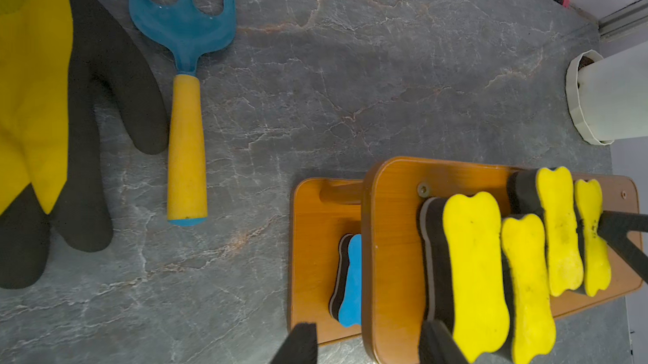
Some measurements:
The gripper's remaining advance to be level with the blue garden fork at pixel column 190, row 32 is 18.2 cm.
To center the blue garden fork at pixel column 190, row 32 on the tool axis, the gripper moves 13.2 cm left and 7.6 cm up.
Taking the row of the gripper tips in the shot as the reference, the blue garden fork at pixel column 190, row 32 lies above it.
